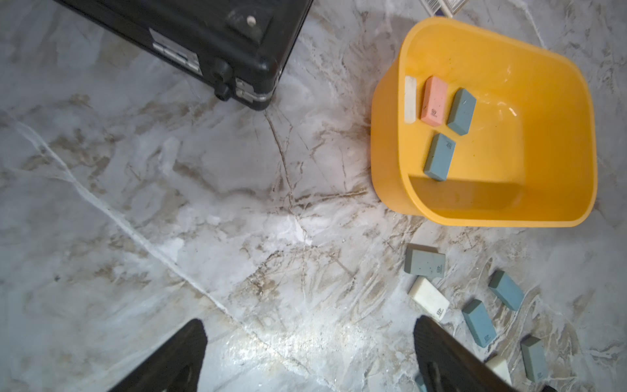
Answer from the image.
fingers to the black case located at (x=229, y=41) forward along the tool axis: 107 millimeters
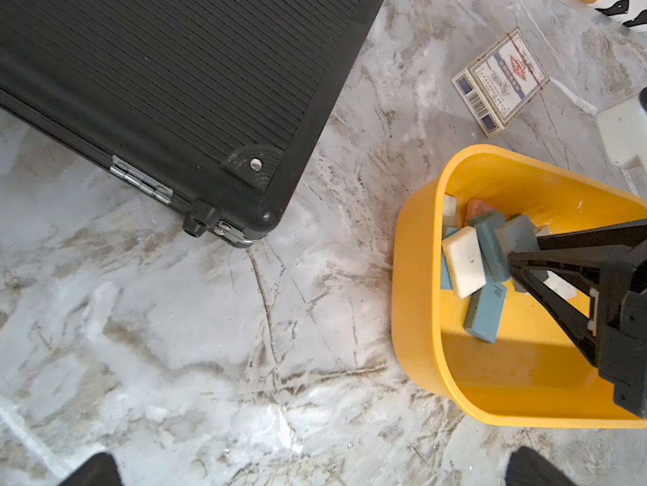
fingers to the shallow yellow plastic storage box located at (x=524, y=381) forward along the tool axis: 178 millimeters
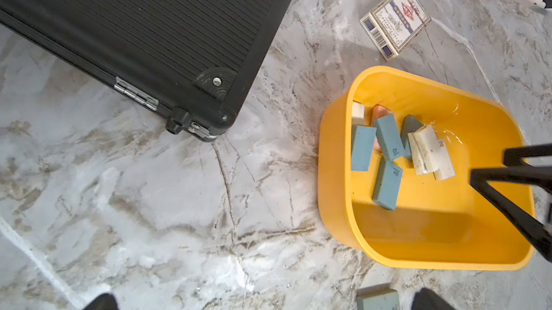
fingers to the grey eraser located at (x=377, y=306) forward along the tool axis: 129 millimeters
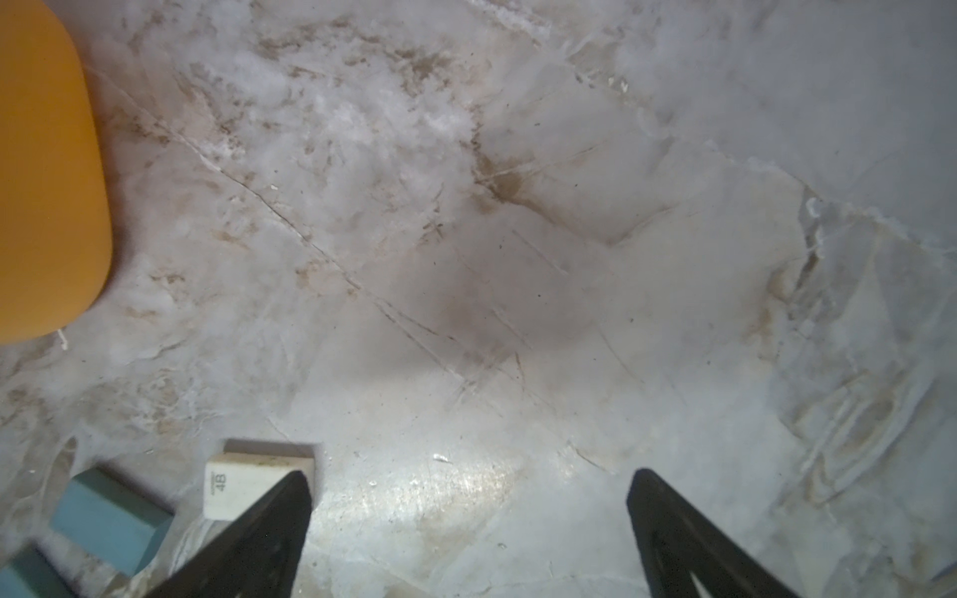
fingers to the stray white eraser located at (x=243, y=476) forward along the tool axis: 33 millimeters
